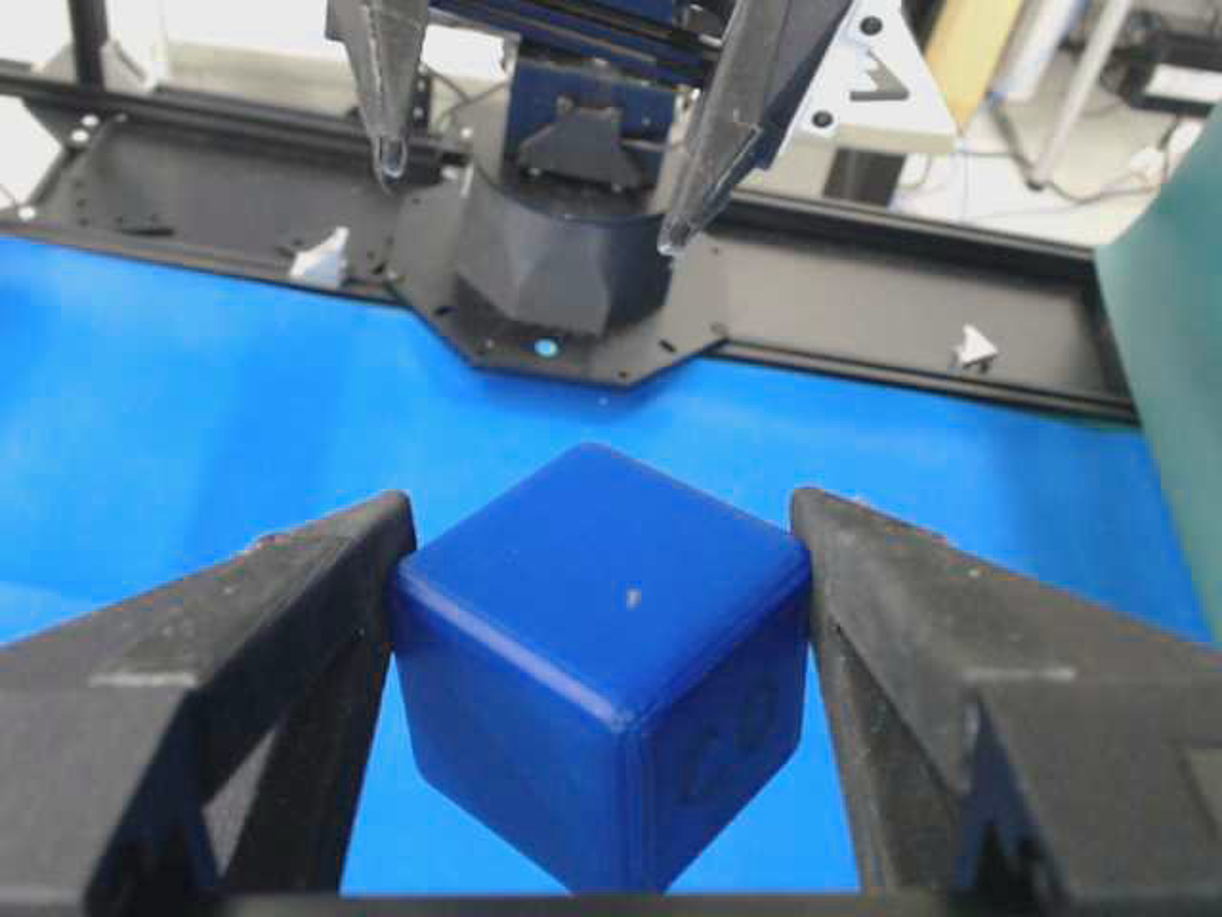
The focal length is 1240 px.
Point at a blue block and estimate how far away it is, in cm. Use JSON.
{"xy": [600, 635], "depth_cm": 13.5}
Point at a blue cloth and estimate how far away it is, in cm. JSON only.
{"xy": [188, 411], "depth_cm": 61.8}
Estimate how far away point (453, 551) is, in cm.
14.6
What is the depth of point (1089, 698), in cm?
8.5
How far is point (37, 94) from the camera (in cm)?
79.1
